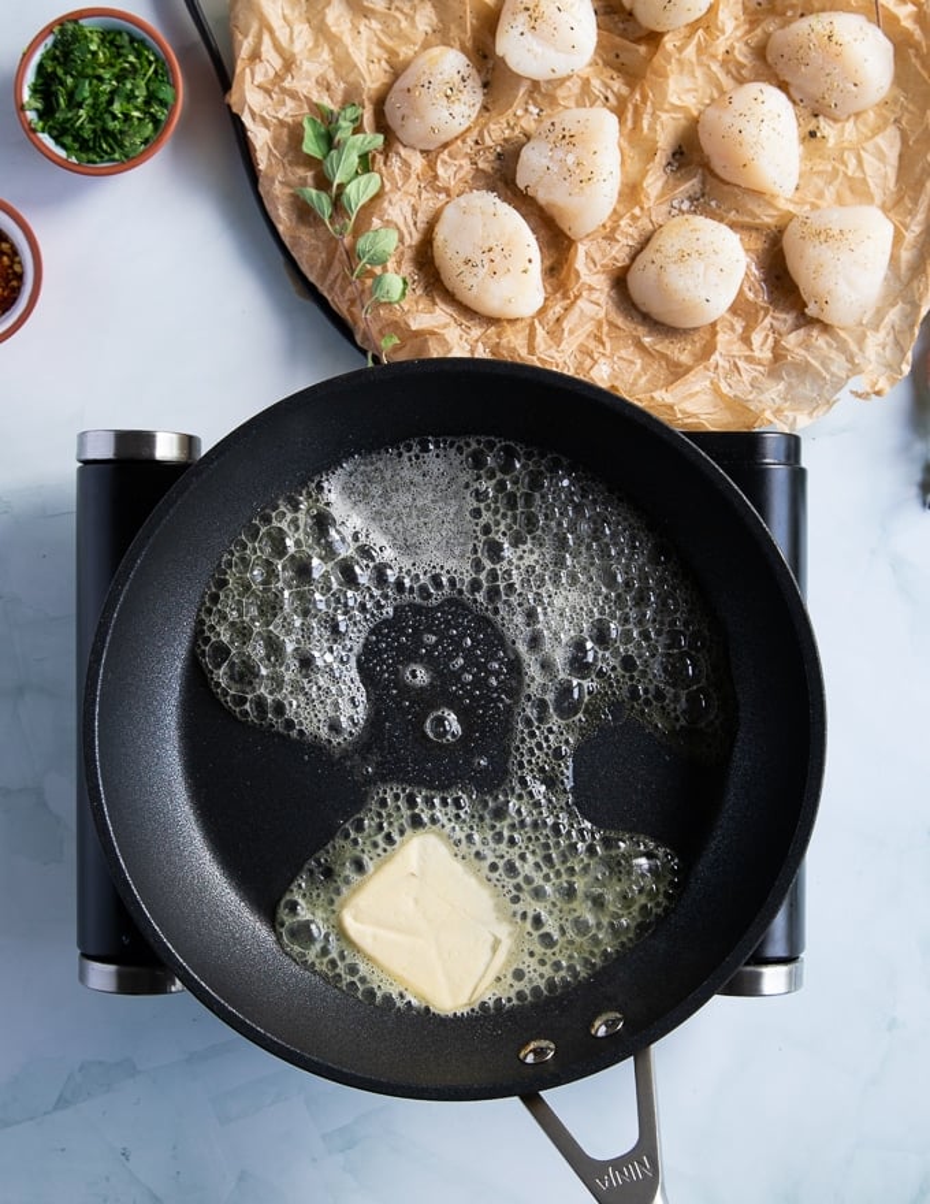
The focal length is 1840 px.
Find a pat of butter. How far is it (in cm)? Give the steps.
Location: (431, 924)
Opposite edges: (376, 866), (488, 988)
Size in the image = sqrt((488 - 376)**2 + (988 - 866)**2) = 166 px
True size ~ 6.2 cm
Depth = focal length * true size / size in the image = 1840 * 6.2 / 166 = 68.7 cm
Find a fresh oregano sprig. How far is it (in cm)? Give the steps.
Location: (349, 204)
Opposite edges: (327, 106), (384, 360)
Size in the image = sqrt((384 - 327)**2 + (360 - 106)**2) = 260 px
True size ~ 10.1 cm
Depth = focal length * true size / size in the image = 1840 * 10.1 / 260 = 71.5 cm
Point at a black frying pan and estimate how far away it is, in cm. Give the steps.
Location: (286, 798)
Opposite edges: (89, 787), (817, 694)
Size in the image = sqrt((817 - 89)**2 + (787 - 694)**2) = 734 px
True size ~ 27.2 cm
Depth = focal length * true size / size in the image = 1840 * 27.2 / 734 = 68.2 cm
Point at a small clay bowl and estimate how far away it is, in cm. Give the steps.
Location: (100, 23)
Opposite edges: (51, 160), (138, 17)
Size in the image = sqrt((138 - 51)**2 + (160 - 17)**2) = 167 px
True size ~ 6.6 cm
Depth = focal length * true size / size in the image = 1840 * 6.6 / 167 = 72.7 cm
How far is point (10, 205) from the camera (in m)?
0.725
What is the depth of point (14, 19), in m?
0.741
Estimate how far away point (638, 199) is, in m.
0.742
